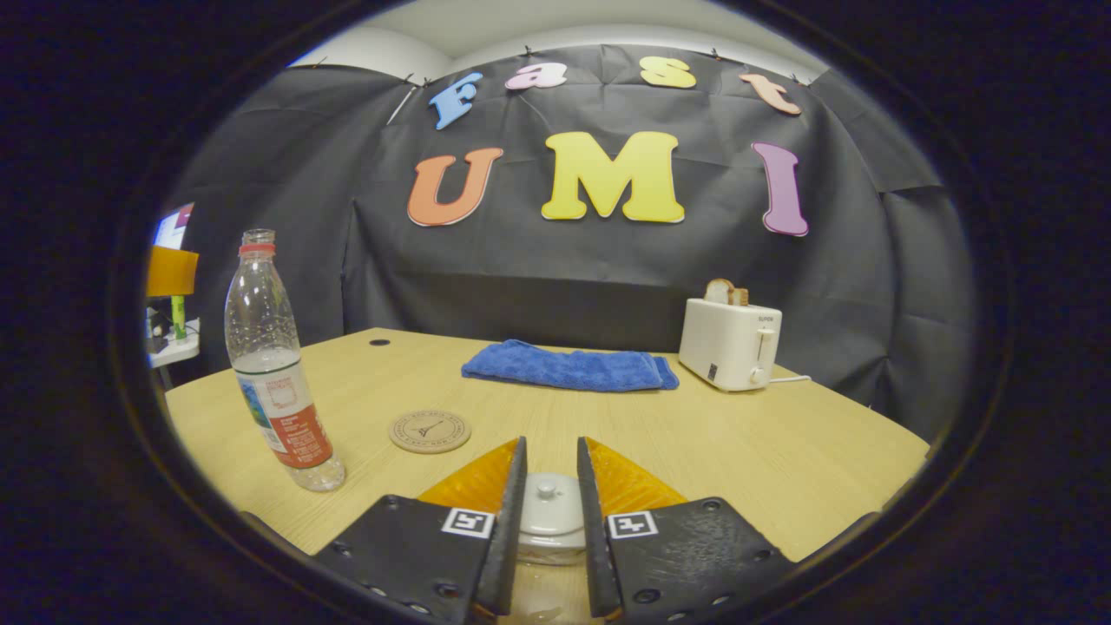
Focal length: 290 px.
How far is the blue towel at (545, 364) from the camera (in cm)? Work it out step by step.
True size ≈ 37.0 cm
Edges: (472, 358), (675, 376)
Size in pixels = √((675 - 472)² + (376 - 358)²) = 204 px
Distance = focal length · true size / size in pixels = 290 · 37.0 / 204 = 52.6 cm
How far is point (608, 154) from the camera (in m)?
0.603
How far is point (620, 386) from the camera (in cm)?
43.7
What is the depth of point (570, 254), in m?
0.685
